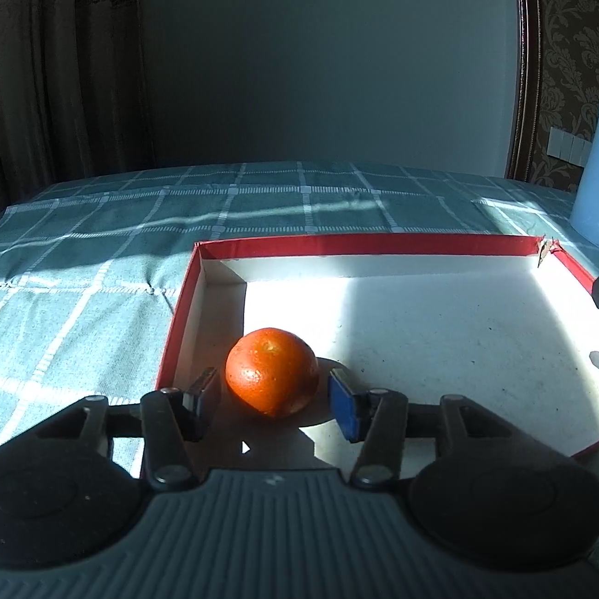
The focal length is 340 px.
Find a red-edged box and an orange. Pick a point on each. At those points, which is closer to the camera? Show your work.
Red-edged box: pixel (357, 241), depth ≈ 24.5 cm
Orange: pixel (272, 370), depth ≈ 14.3 cm
Comparison: 14.3 < 24.5
Closer: orange
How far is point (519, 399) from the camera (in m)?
0.154
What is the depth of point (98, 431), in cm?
7.6
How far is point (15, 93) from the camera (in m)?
0.521
